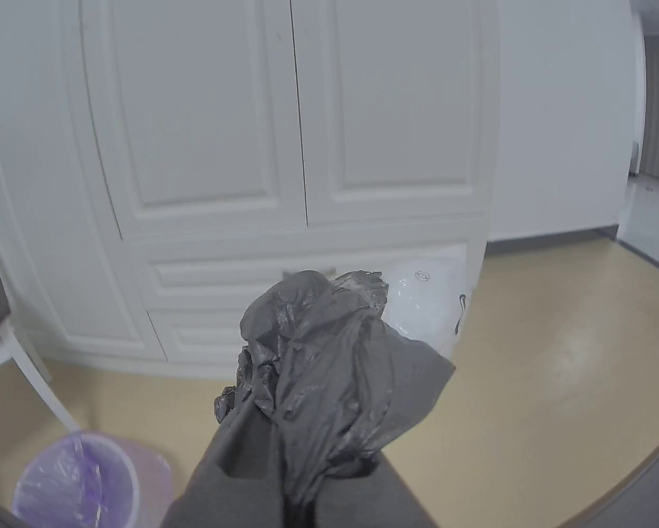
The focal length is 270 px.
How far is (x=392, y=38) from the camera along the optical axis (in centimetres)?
37.1

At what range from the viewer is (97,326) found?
0.59 m

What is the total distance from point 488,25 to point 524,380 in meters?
0.87

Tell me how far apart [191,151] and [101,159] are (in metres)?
0.20

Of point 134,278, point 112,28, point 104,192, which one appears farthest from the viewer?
point 134,278

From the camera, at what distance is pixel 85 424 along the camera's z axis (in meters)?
0.51

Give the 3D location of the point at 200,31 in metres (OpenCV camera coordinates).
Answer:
(-0.205, -0.382, 0.322)

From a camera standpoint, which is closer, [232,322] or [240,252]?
[240,252]

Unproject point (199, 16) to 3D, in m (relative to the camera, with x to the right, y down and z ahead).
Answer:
(-0.205, -0.406, 0.308)

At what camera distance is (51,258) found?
0.48 m

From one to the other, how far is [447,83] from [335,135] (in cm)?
23.3

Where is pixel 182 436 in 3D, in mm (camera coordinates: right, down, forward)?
(-343, 434, 557)

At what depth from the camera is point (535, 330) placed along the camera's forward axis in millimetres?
848

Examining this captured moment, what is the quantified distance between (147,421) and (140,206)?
1.816ft

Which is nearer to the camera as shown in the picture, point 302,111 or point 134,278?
point 302,111

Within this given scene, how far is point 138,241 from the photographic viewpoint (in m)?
0.49

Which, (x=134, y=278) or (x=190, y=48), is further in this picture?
(x=134, y=278)

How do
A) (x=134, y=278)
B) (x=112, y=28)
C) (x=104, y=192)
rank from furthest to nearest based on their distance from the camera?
(x=134, y=278), (x=104, y=192), (x=112, y=28)

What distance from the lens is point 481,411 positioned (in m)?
0.62

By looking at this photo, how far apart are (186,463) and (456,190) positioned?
0.83 m

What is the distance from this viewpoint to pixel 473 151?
48.6cm

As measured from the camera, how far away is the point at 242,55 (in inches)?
14.00

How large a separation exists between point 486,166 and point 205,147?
21.62 inches
